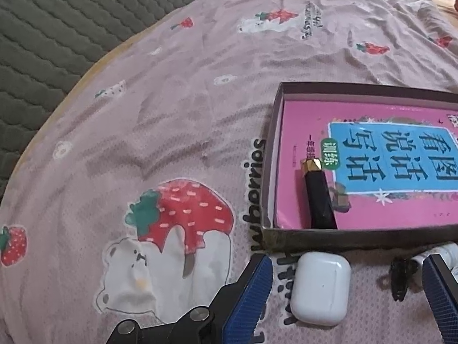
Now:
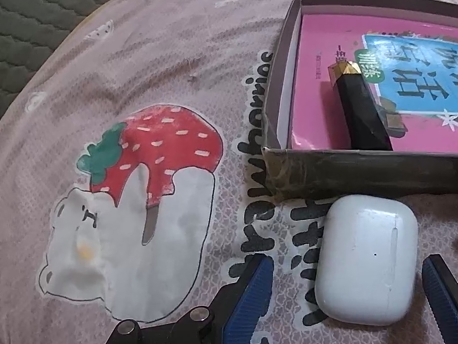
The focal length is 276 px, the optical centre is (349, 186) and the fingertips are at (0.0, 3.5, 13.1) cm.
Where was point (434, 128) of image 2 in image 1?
[371, 204]
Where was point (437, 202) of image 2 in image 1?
[367, 255]
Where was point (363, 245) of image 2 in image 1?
[316, 279]
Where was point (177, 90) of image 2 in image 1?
[193, 165]
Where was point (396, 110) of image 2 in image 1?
[345, 192]
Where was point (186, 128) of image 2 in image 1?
[206, 201]
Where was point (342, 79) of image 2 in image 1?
[308, 175]
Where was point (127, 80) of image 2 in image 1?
[151, 152]
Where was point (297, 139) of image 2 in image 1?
[280, 215]
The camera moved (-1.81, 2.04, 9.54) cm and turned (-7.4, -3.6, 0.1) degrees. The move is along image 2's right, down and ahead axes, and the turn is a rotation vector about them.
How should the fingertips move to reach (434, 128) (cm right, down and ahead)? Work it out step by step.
Match in image 1: (371, 204)
Lens distortion: too large to triangulate
Depth ≈ 16.8 cm
Right of the camera ≈ 5.4 cm
Down from the camera ≈ -3.7 cm
Offset = (right, down, depth) - fingertips = (5.4, -3.7, 16.8) - (0.0, 3.5, 13.1) = (5.4, -7.2, 3.7) cm
Between the fingers? no
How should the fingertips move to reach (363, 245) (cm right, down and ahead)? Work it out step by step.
Match in image 1: (316, 279)
Lens distortion: small
With the camera's turn undone = (316, 279) rotated by (7.4, 3.6, -0.1) degrees = (334, 240)
Parallax in x = 334 - 363 = -29 px
Pixels from centre = 334 - 349 = -15 px
Depth = (focal length · move right - pixels from centre · move ahead) / parallax = (276 · (-1.81) - (-15) · 9.54) / (-29) = (-499.56 - (-143.1)) / (-29) = -356.46 / (-29) = 12.3 cm
Right of the camera = (x - centre x) · depth / focal length = (363 - 349) · 12.3 / 276 = 0.6 cm
Down from the camera = (y - centre y) · depth / focal length = (245 - 186) · 12.3 / 276 = 2.6 cm
Offset = (right, down, depth) - fingertips = (0.6, 2.6, 12.3) - (0.0, 3.5, 13.1) = (0.6, -0.9, -0.8) cm
Between the fingers? maybe
